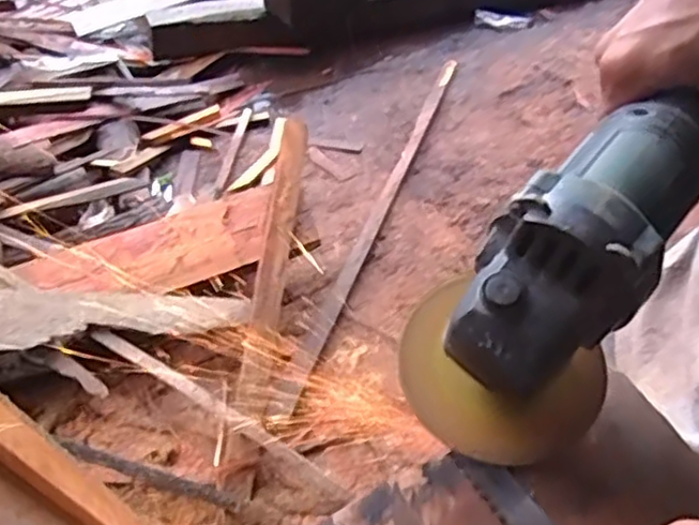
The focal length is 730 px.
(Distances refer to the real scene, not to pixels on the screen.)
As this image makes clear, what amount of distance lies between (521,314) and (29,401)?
1.239 metres

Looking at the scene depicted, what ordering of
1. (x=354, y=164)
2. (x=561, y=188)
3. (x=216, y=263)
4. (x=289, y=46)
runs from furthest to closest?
(x=289, y=46) → (x=354, y=164) → (x=216, y=263) → (x=561, y=188)

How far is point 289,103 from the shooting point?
2106 mm

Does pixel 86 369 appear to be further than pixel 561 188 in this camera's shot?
Yes

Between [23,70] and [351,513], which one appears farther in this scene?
[23,70]

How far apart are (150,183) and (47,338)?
53.9 cm

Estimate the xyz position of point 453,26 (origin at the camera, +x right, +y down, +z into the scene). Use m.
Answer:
(0.338, -0.771, 2.394)

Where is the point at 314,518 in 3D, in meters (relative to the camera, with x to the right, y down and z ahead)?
(-0.060, 0.434, 1.237)

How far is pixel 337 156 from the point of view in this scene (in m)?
1.880

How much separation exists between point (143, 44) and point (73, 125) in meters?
0.617

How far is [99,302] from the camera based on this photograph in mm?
1350

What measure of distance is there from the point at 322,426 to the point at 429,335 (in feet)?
3.275

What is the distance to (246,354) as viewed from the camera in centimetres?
137.2

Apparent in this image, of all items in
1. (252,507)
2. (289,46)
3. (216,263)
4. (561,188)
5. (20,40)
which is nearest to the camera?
(561,188)

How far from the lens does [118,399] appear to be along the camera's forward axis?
132.7cm

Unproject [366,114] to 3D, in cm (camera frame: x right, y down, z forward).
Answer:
(4.7, -41.3, 202.9)

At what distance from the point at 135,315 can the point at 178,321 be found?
8.2cm

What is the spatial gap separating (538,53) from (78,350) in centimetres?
161.0

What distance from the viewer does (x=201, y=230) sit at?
146.4cm

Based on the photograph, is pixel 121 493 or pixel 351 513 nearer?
pixel 351 513

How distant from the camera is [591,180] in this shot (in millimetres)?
325

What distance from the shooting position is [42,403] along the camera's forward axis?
4.353ft

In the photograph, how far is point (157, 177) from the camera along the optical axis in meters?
1.761
